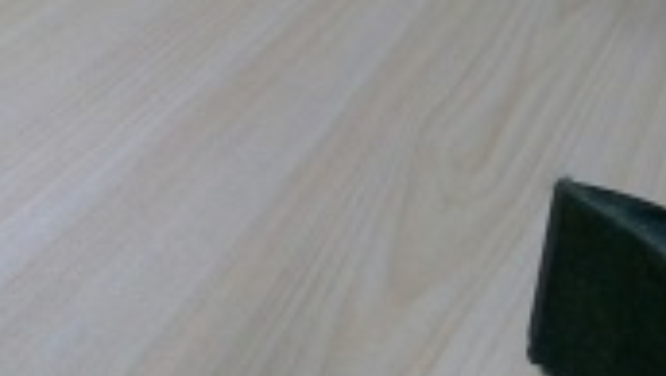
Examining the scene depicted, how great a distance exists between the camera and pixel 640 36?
32.4cm

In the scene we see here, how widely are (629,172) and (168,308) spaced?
0.153 meters

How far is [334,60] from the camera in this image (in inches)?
9.89

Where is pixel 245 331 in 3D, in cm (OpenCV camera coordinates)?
(-1.9, 3.0, 17.8)

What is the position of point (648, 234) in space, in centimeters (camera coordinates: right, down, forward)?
(3.0, 0.4, 9.0)

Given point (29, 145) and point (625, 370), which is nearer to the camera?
point (625, 370)

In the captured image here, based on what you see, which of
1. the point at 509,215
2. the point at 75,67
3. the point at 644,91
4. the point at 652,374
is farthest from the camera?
the point at 644,91

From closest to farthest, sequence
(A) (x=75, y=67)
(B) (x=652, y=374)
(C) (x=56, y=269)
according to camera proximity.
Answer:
(B) (x=652, y=374)
(C) (x=56, y=269)
(A) (x=75, y=67)

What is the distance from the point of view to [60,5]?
22.2 centimetres

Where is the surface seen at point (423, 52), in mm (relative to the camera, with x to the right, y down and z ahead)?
(27, -42, 270)

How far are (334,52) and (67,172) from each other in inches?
3.82

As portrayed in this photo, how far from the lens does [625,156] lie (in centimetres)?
27.1

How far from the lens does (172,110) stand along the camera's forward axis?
0.213 metres

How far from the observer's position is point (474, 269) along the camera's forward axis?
0.216 metres

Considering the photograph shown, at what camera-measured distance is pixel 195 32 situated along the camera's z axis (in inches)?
9.30

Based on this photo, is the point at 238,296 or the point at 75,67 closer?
the point at 238,296

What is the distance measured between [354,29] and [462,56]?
3.6 centimetres

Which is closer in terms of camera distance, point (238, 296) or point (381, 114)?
point (238, 296)

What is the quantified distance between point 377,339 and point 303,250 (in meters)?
0.026

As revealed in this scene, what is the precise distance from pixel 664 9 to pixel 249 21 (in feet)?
0.573

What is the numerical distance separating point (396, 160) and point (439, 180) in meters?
0.012

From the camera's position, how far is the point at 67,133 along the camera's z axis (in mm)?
194

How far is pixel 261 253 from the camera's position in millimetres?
193
